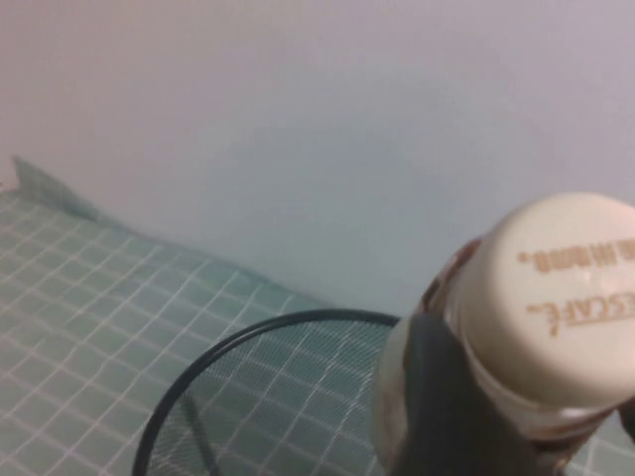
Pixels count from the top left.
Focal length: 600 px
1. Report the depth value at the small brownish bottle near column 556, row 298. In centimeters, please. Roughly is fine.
9 centimeters
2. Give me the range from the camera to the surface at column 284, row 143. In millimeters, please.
591 millimeters
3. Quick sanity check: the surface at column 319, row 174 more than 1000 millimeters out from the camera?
No
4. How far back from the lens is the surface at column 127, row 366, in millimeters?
727 millimeters
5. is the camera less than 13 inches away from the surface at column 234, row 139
No
